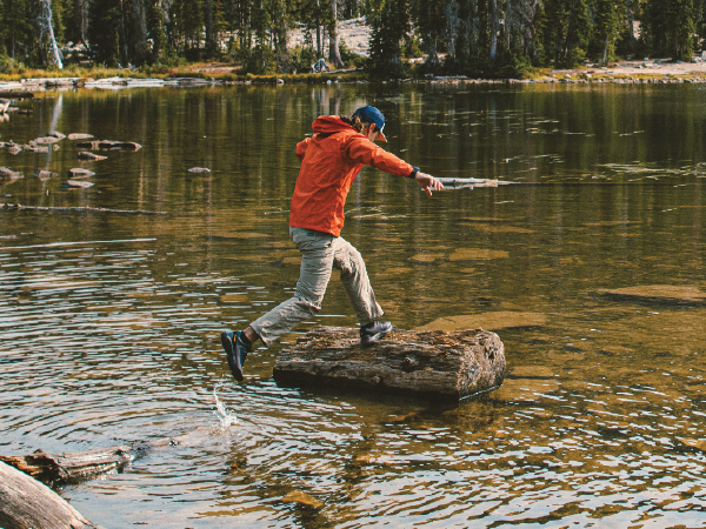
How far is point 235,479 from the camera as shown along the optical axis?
559 centimetres

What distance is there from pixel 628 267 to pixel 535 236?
2.57 m

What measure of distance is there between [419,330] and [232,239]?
649 cm

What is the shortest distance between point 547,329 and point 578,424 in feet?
8.20

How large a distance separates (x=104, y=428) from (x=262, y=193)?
13.5 m

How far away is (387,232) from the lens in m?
14.6

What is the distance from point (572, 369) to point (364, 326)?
206 centimetres

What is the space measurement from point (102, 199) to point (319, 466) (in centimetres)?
1411

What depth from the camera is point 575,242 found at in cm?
1350

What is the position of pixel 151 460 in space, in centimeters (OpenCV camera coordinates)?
(-144, 140, 582)

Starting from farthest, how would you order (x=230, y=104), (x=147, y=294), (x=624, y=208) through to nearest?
1. (x=230, y=104)
2. (x=624, y=208)
3. (x=147, y=294)

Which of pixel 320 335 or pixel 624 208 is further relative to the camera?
pixel 624 208

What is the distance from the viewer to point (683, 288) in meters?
10.5

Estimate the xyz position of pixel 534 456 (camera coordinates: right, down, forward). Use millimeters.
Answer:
(1320, 1397, 5926)

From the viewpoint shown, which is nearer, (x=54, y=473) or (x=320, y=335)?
(x=54, y=473)

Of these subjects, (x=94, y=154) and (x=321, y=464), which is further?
(x=94, y=154)

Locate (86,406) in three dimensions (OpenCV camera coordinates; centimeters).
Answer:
(-220, 117, 675)

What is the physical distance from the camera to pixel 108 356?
7977 millimetres

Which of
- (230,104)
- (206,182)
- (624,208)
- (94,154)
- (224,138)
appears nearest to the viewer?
(624,208)

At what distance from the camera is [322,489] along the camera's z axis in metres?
5.44

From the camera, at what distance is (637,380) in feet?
24.2

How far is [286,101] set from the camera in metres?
57.7

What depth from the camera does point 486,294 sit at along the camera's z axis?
33.9ft
